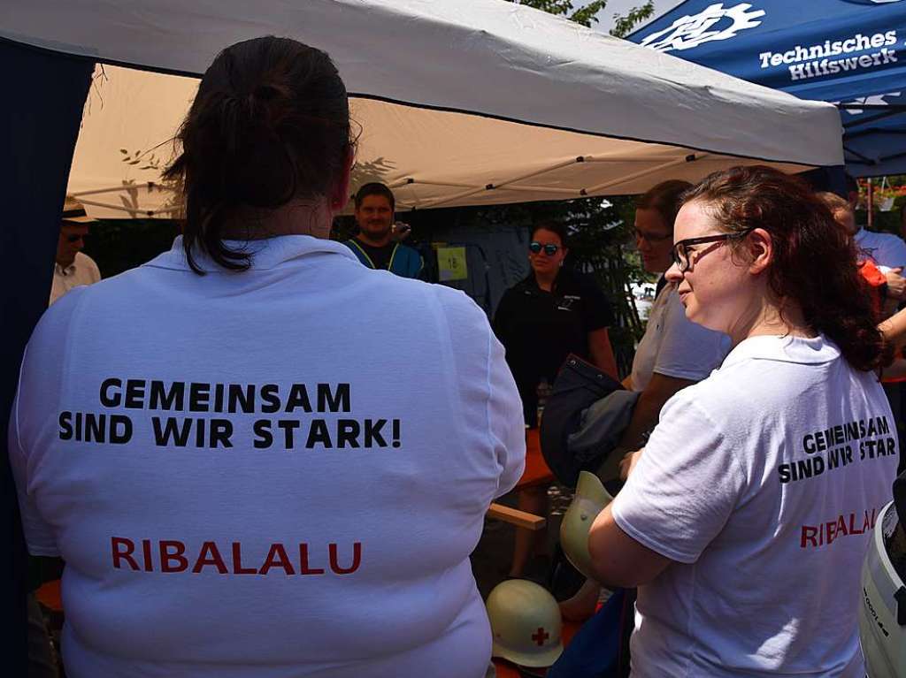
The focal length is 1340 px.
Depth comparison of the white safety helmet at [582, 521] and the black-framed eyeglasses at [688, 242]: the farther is the white safety helmet.
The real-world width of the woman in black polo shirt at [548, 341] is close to 0.40 m.
